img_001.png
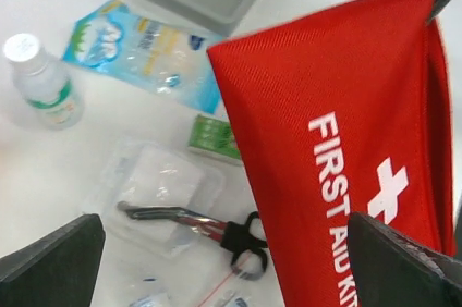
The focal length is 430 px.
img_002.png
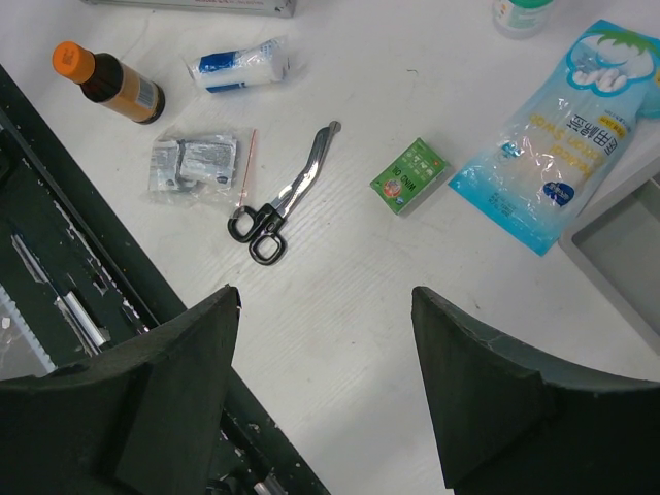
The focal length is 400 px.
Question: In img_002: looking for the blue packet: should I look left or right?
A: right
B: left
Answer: A

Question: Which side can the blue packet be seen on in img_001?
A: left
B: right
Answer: A

